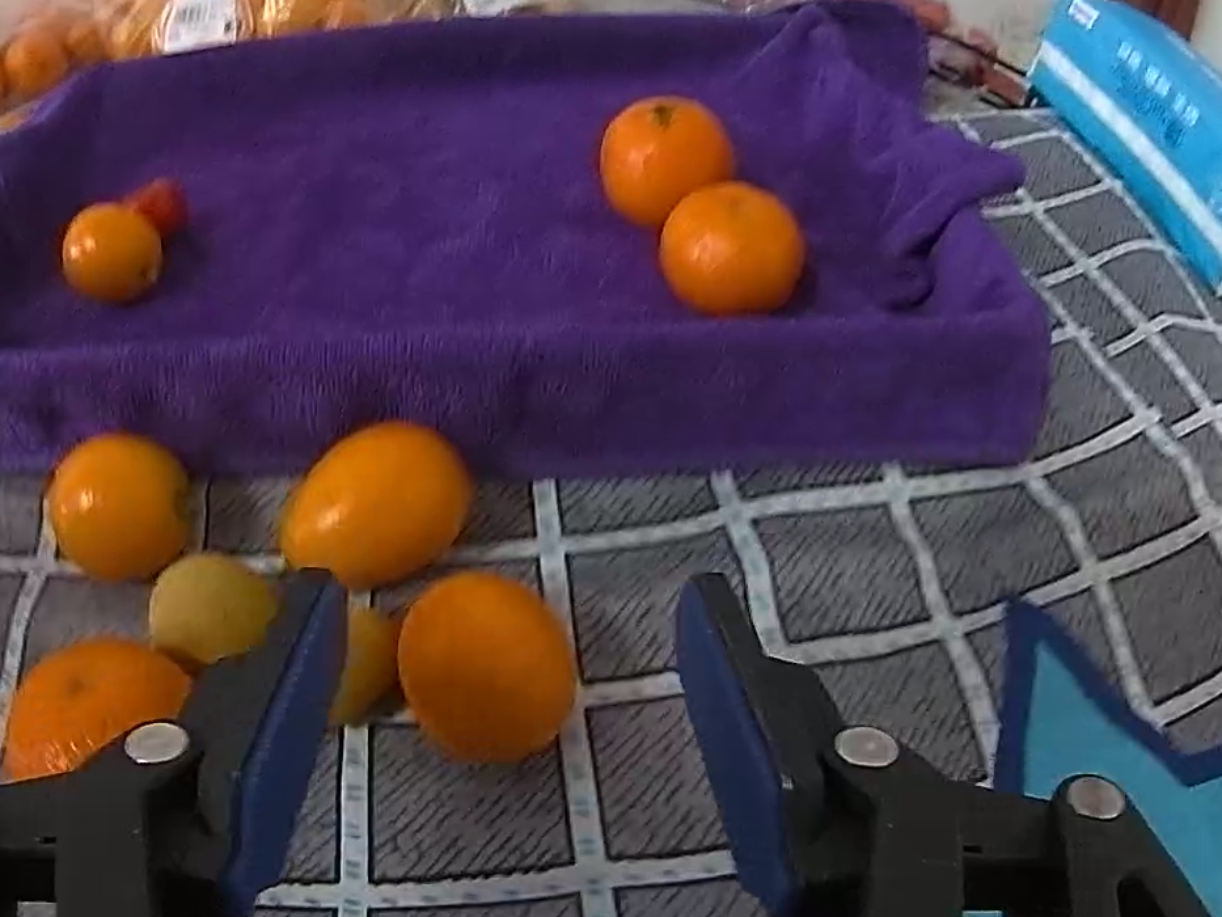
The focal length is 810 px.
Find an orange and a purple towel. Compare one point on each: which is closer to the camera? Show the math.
Orange: at (485, 654), depth ≈ 13.3 cm
Purple towel: at (405, 241), depth ≈ 25.3 cm
Comparison: 13.3 < 25.3
Closer to the camera: orange
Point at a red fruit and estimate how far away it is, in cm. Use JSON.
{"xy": [165, 205], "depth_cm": 25.0}
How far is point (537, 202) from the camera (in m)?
0.26
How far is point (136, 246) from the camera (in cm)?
22.8
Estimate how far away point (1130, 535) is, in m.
0.15
